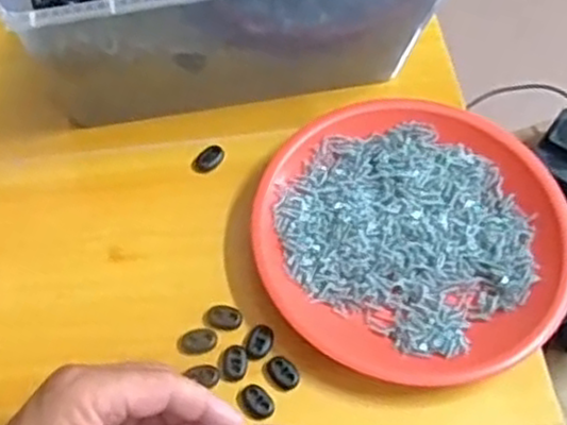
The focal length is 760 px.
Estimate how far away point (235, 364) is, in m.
0.466
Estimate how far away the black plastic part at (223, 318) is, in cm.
48.1
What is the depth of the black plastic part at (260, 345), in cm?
47.2
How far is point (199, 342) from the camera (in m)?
0.475
